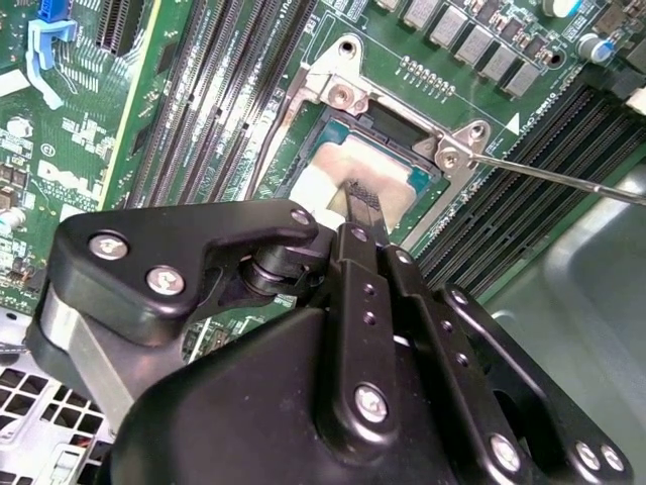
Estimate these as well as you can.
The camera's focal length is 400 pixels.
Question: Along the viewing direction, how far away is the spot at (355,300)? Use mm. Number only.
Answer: 88

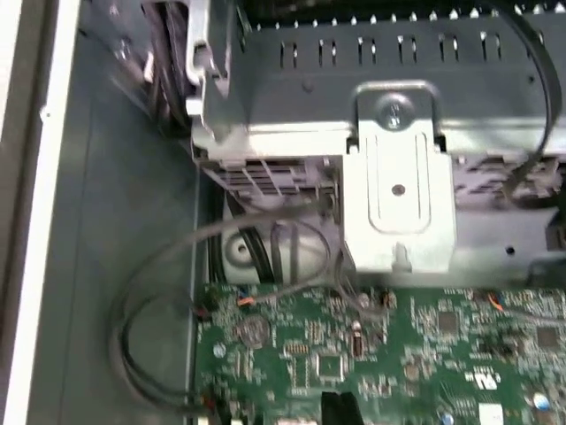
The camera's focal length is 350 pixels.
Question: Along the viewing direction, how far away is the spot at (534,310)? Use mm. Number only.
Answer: 210

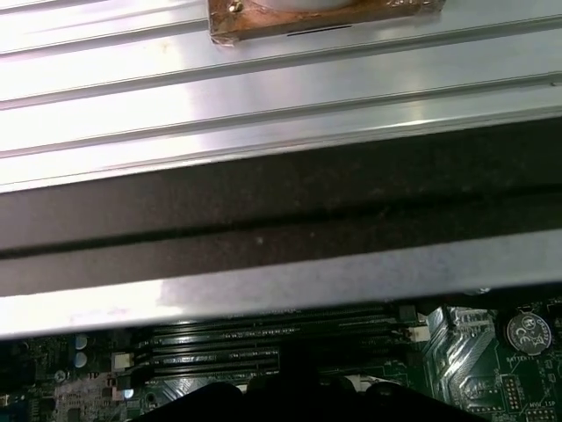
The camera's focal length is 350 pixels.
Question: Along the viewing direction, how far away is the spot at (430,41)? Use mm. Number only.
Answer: 227

